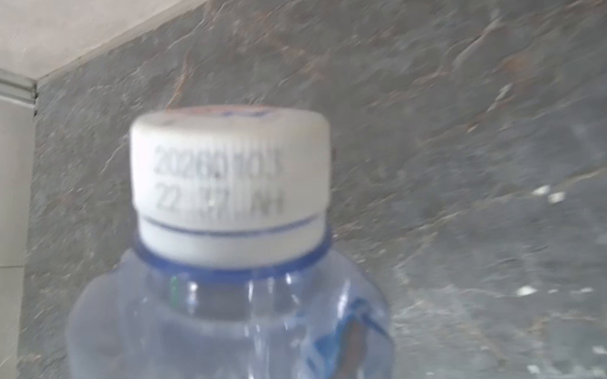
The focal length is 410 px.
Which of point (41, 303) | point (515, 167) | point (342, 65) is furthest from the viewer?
point (41, 303)

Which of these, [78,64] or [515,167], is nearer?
[515,167]

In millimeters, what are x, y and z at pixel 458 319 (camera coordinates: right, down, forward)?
(90, 73, 276)

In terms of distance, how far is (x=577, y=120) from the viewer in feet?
0.84

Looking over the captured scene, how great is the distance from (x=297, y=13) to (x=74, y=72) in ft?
1.21

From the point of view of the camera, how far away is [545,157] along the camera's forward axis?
0.857ft

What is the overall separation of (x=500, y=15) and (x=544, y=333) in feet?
0.58

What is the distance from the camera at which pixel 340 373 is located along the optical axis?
271 millimetres

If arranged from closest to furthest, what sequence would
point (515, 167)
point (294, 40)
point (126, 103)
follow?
point (515, 167), point (294, 40), point (126, 103)

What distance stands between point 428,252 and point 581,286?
0.07 meters

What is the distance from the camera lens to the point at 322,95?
33.2 cm

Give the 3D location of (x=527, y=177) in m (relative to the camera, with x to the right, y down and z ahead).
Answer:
(0.126, -0.008, 0.265)

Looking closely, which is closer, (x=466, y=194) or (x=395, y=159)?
(x=466, y=194)

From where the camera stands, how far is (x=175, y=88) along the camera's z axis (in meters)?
0.42

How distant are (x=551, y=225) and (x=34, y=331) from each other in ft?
1.94

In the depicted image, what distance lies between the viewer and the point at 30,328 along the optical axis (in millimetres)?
522

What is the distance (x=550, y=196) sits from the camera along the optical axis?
25.9 cm

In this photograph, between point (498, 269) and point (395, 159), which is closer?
point (498, 269)

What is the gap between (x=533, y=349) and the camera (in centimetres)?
25.8

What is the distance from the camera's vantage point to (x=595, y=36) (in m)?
0.25

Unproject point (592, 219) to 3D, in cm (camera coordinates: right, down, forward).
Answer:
(14.9, 1.3, 25.0)

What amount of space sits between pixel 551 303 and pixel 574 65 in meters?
0.12

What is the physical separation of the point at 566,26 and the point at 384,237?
0.16 meters
